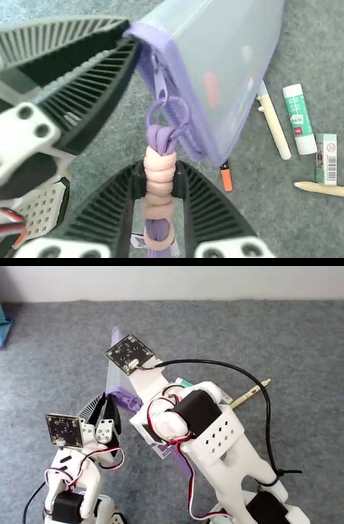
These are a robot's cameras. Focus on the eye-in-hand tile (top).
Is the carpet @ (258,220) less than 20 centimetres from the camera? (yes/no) no
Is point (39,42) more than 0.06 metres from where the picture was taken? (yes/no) yes
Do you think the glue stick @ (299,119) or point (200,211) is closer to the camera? point (200,211)
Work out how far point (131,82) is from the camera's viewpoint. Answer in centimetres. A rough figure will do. around 29 centimetres
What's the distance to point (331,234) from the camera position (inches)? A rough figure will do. around 11 inches
